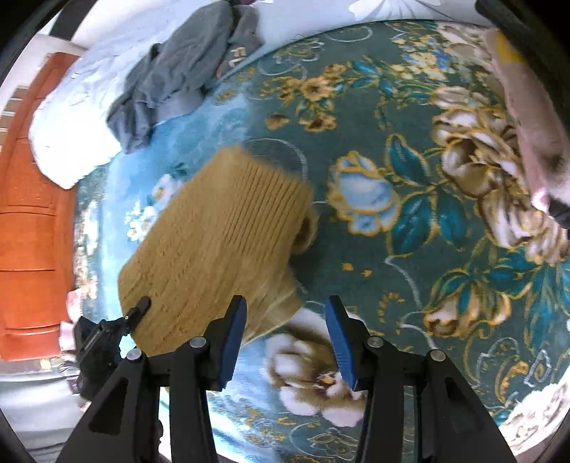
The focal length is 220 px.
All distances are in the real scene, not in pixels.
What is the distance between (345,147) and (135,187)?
442 millimetres

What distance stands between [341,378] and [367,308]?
8.9 cm

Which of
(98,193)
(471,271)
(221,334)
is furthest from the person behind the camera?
(98,193)

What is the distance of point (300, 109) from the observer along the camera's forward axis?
23.6 cm

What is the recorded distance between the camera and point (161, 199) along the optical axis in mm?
347

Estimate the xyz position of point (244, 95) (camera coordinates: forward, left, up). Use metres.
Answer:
(0.274, 0.060, 0.222)

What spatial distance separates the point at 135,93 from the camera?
0.920 feet

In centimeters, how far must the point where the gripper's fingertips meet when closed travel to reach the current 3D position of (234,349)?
5.1

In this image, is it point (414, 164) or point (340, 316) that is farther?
point (414, 164)

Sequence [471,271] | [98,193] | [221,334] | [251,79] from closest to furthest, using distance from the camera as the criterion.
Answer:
[221,334] < [471,271] < [251,79] < [98,193]

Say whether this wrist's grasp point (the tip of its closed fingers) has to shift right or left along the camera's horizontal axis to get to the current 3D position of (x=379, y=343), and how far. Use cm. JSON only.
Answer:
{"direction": "right", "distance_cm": 3.6}

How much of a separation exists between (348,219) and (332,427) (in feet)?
0.86

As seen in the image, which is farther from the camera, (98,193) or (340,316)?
(98,193)

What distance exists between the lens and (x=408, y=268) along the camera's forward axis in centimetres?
18.4

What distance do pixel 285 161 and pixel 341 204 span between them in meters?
0.09

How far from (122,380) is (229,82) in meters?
0.40

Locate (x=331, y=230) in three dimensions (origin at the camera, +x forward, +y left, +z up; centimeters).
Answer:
(21.9, -4.8, 1.2)

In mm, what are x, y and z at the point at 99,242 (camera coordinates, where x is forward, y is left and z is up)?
(502, 573, 1)

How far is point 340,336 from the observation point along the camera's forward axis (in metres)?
0.09

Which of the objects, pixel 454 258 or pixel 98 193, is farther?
pixel 98 193

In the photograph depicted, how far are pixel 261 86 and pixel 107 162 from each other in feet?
1.94

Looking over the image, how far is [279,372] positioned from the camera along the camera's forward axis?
235mm

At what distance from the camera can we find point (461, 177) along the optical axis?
0.522 ft

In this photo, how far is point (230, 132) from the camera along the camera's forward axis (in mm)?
281

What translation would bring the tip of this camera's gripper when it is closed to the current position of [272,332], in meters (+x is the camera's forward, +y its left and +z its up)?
(0.115, 0.015, -0.069)

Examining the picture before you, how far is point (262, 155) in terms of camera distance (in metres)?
0.26

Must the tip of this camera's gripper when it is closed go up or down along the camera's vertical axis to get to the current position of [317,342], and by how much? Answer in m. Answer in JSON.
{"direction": "down", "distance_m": 0.072}
